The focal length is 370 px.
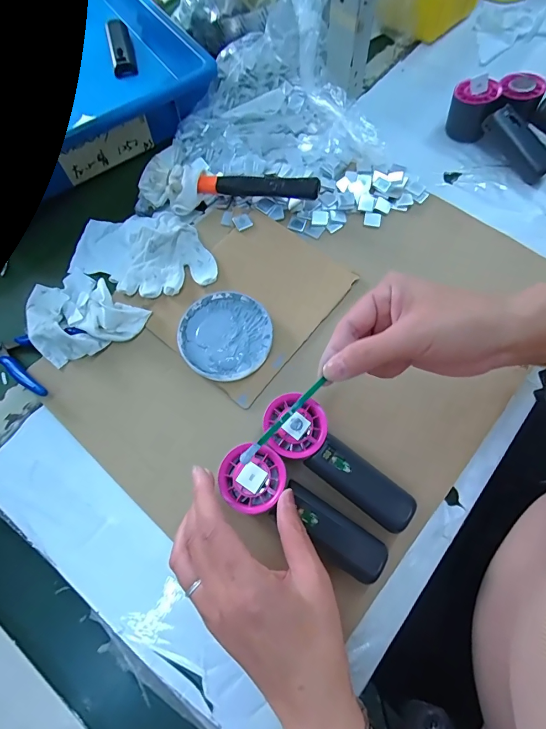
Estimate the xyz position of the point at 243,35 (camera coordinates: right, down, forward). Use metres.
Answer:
(-0.045, -0.499, 0.558)

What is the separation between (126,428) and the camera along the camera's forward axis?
376mm

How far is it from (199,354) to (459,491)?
294 mm

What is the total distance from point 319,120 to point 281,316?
315 mm

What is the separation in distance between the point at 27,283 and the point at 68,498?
0.374 metres

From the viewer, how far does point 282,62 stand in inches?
21.54

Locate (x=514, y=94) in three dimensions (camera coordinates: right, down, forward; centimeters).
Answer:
(31.1, -34.7, 47.3)

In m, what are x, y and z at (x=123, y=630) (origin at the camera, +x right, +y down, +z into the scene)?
(-0.130, 0.231, 0.320)

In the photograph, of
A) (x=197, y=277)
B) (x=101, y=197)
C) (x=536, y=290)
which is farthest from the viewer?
(x=101, y=197)

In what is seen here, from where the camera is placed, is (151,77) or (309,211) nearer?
(309,211)

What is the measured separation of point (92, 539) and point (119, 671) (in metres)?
0.108

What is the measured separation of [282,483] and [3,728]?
0.973ft

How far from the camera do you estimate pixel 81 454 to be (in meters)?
0.371

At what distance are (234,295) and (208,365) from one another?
0.282 feet

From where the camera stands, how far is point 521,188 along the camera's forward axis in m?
0.475

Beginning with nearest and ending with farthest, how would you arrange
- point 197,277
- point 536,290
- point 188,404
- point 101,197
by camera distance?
1. point 536,290
2. point 188,404
3. point 197,277
4. point 101,197

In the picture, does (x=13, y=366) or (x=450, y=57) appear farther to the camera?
(x=450, y=57)

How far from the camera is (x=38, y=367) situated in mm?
411

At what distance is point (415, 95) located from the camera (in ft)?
1.759

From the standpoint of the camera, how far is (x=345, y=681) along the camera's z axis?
0.231 m

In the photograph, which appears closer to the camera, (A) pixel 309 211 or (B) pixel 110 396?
(B) pixel 110 396

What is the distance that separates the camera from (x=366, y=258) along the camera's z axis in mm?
453

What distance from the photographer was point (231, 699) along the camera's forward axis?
304 mm
